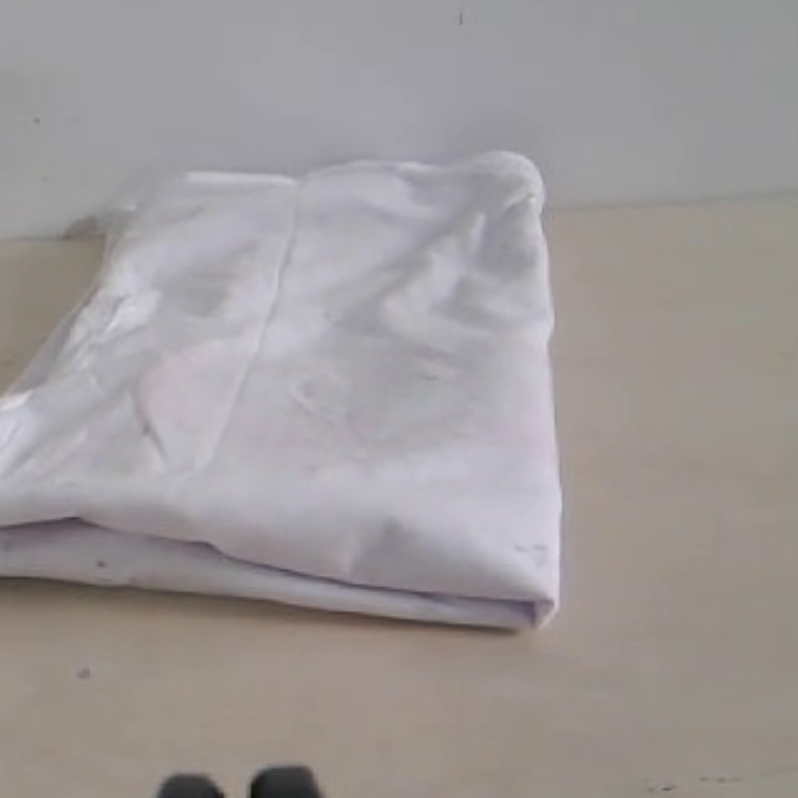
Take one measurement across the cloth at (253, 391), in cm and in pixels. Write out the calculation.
Physical size ≈ 22.4 cm
Endpoints: (11, 391), (550, 391)
Size in pixels = 550 − 11 = 539 px
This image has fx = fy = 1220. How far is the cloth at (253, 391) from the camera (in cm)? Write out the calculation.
Distance = focal length × physical size / size in pixels = 1220 × 22.4 / 539 = 50.7 cm
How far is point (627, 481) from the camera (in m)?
0.446
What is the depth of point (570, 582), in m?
0.406
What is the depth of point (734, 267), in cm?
56.6
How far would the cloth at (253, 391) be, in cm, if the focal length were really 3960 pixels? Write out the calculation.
Distance = focal length × physical size / size in pixels = 3960 × 22.4 / 539 = 164.6 cm
